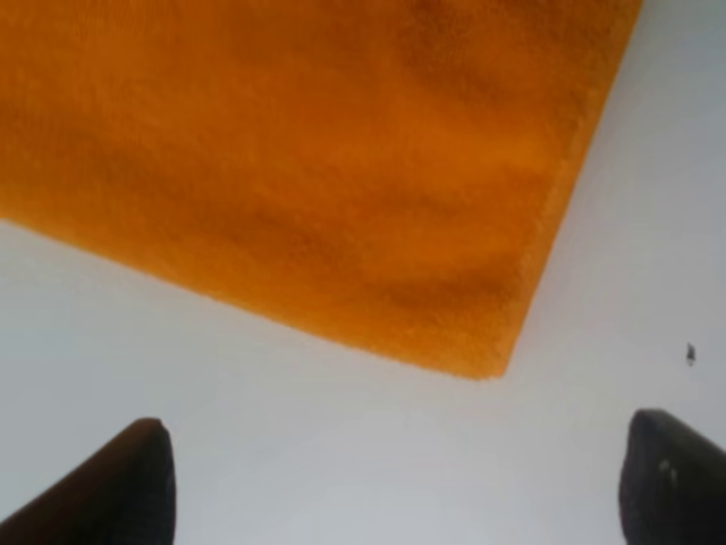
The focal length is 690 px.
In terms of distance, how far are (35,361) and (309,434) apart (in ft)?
0.319

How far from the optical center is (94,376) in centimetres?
23.4

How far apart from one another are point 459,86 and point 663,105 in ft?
0.187

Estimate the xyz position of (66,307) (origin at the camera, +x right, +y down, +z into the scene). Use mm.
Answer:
(-98, 13, 231)

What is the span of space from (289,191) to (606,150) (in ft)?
0.311

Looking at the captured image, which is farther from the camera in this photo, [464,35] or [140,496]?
[464,35]

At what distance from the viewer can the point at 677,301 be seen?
20.5cm

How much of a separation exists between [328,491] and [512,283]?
0.091 m

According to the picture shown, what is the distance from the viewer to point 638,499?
104 mm

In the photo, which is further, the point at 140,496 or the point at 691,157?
the point at 691,157

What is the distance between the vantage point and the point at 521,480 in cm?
21.6

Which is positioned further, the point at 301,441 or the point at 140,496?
the point at 301,441

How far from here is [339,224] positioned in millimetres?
214

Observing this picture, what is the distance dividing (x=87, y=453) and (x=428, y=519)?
119mm

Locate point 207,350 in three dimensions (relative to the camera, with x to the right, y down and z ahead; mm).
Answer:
(-50, 26, 226)

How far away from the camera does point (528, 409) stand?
0.214 meters

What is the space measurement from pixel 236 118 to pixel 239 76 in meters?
0.012

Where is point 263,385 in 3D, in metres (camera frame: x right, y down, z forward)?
(-0.032, 0.038, 0.225)

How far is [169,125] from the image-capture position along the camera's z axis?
0.696ft

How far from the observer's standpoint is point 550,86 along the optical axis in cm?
19.9

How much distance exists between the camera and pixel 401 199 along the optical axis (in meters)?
0.212
